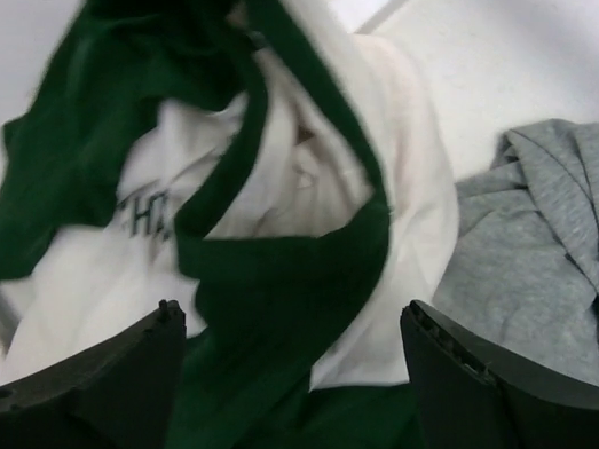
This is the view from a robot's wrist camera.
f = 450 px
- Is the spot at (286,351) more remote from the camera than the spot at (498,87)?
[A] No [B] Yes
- [A] No
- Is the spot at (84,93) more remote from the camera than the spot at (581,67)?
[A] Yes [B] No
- [B] No
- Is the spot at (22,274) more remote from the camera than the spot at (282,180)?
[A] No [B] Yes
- [B] Yes
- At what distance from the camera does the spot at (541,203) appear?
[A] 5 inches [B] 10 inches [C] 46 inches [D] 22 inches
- [B] 10 inches
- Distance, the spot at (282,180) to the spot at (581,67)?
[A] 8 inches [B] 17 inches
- [A] 8 inches
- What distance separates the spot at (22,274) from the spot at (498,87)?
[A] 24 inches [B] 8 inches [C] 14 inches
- [C] 14 inches
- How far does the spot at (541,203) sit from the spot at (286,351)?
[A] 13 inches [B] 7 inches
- [B] 7 inches
